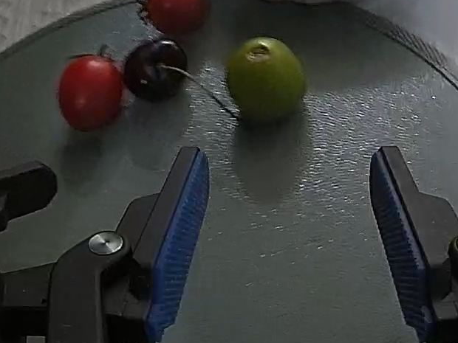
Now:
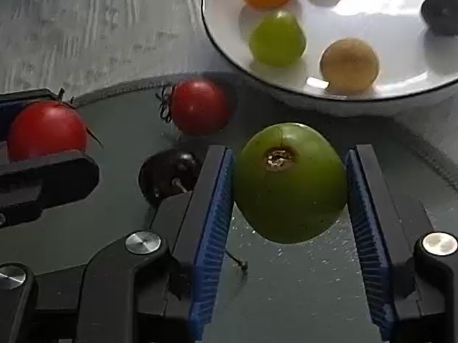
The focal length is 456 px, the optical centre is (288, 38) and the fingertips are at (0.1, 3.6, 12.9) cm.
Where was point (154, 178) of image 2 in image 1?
[137, 65]
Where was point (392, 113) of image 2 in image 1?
[362, 0]
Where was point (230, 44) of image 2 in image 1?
out of view
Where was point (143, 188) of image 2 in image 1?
[127, 80]
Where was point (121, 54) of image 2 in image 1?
out of view
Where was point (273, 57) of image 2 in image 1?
out of view
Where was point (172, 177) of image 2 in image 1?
[156, 62]
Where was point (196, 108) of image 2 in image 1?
[173, 5]
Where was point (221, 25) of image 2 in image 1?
out of view
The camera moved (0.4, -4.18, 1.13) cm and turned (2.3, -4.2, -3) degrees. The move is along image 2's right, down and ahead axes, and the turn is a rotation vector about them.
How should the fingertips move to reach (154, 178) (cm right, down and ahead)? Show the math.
In image 1: (137, 65)
Lens distortion: too large to triangulate
Depth by eye: about 17.6 cm
Right of the camera: about -5.5 cm
Down from the camera: about 5.8 cm
From the fingertips = (right, down, depth) - fingertips = (-5.5, 5.8, 17.6) - (0.1, 3.6, 12.9) = (-5.6, 2.2, 4.7) cm
Would the fingertips close on that exact spot? no
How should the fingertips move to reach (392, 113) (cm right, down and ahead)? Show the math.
In image 1: (362, 0)
Lens distortion: small
Corrected for the turn = (362, 0) rotated by (-2.3, 4.2, 3) degrees = (398, 23)
Shift in y = 23 - 113 = -90 px
Pixels from centre = 23 - 38 = -15 px
Depth = (focal length * move down - pixels from centre * move ahead) / shift = (456 * (-4.18) - (-15) * 1.13) / (-90) = (-1906.08 - (-16.95)) / (-90) = -1889.13 / (-90) = 21.0 cm
Right of the camera = (x - centre x) * depth / focal length = (392 - 288) * 21.0 / 456 = 4.8 cm
Down from the camera = (y - centre y) * depth / focal length = (113 - 38) * 21.0 / 456 = 3.5 cm
From the fingertips = (right, down, depth) - fingertips = (4.8, 3.5, 21.0) - (0.1, 3.6, 12.9) = (4.7, -0.1, 8.1) cm
Would the fingertips close on that exact spot? no
